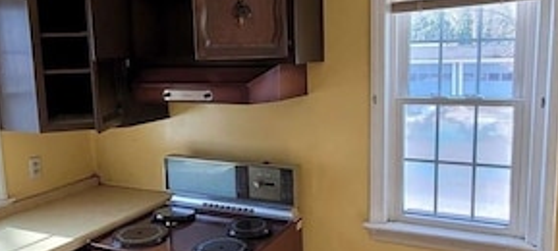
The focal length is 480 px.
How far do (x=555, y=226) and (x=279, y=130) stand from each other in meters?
1.26

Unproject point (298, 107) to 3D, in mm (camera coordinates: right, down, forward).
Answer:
(90, -88, 2301)

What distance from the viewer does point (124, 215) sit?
230 cm

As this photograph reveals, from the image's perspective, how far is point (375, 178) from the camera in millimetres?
2187

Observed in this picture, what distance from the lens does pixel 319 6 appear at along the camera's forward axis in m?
2.15

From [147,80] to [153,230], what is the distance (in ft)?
2.32

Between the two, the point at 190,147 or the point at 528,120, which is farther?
the point at 190,147

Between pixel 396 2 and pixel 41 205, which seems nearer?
pixel 396 2

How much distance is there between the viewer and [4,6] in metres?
2.16

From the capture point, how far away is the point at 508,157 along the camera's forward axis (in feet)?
6.60

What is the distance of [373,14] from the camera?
209cm

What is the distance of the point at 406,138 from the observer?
2184 millimetres

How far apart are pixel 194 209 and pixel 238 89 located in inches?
29.8

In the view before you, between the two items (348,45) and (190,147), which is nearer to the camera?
(348,45)

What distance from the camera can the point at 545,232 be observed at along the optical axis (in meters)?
1.77

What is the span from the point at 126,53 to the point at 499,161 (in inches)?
68.4

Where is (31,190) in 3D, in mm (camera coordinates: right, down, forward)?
(-1276, 333, 2451)

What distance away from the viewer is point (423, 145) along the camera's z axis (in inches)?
85.0

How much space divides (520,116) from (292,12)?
39.7 inches

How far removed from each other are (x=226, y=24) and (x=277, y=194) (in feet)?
2.86

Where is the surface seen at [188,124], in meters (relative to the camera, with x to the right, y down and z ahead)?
(-0.49, -0.01, 2.57)
